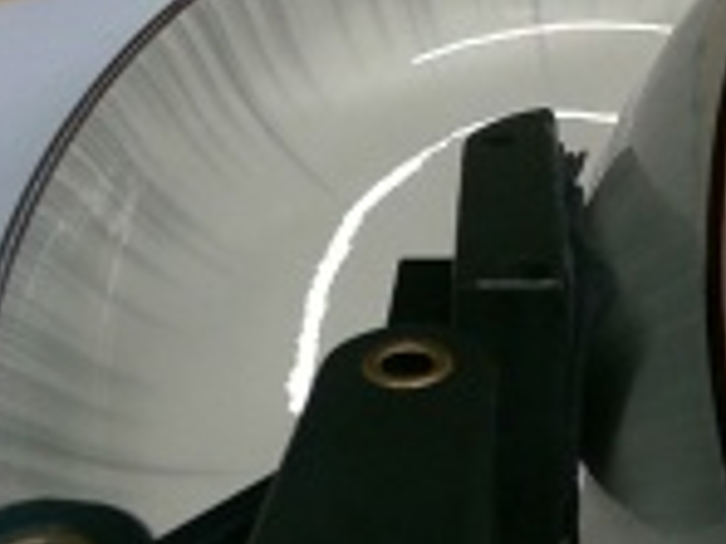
Question: Pick the farther one: point [149, 458] or point [277, 149].
Answer: The more distant is point [277, 149].

Question: Distance of point [389, 115] from the lens?
Answer: Roughly 6.5 inches.

Question: Estimate, in the real 3D scene, the distance from point [389, 115] to point [56, 438].
Answer: It's about 2.7 inches.

Question: What's the as-the-crow-flies distance from point [213, 463] to point [174, 291]?
Answer: That's roughly 0.9 inches.

Question: i need the depth for point [213, 463]
Answer: Around 5.5 inches.

Question: What distance is point [56, 438] from the camera at?
Answer: Its depth is about 4.9 inches.

Question: Measure how far point [218, 272] and point [277, 149] are from each other.
Answer: I get 0.8 inches.

Question: Estimate the distance between the camera and point [174, 291].
Answer: It's about 5.6 inches away.

